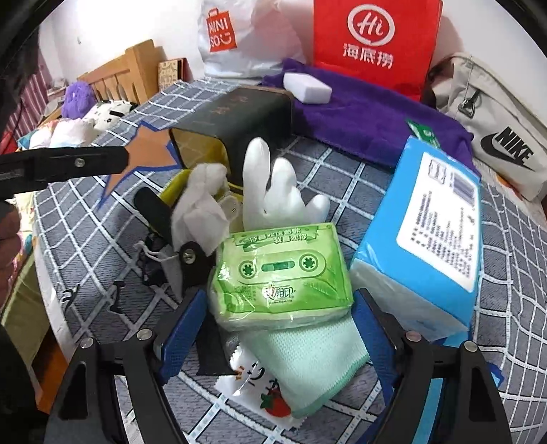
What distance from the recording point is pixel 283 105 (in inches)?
8.29

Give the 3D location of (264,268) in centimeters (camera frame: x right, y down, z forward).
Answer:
(-0.4, 2.3, 10.7)

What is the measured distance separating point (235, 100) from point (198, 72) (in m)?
0.671

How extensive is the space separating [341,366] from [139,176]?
0.280m

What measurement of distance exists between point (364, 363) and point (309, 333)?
5.1 cm

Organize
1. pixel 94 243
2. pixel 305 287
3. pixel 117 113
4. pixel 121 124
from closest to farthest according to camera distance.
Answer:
pixel 305 287, pixel 94 243, pixel 121 124, pixel 117 113

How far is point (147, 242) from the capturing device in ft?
0.529

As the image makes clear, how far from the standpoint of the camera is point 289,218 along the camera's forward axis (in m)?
0.134

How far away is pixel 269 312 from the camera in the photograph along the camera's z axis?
97mm

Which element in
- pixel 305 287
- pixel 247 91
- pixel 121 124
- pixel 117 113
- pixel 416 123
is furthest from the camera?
pixel 117 113

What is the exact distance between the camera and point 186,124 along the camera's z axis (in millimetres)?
181

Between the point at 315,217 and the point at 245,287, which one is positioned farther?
the point at 315,217

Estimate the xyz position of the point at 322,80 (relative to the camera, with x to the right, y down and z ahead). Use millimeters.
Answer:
(92, -274, 355)

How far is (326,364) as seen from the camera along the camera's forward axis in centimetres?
10.2

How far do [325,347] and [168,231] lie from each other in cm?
13.1

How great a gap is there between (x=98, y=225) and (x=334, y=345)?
258mm

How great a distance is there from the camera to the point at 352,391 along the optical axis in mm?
104

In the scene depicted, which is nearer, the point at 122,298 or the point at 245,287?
the point at 245,287

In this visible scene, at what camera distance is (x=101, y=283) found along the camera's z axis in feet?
0.499

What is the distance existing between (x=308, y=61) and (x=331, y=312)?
0.494 meters

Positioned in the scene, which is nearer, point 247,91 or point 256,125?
point 256,125

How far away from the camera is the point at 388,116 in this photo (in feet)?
0.985

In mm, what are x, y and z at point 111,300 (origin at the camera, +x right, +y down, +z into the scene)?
(-141, 65, 144)
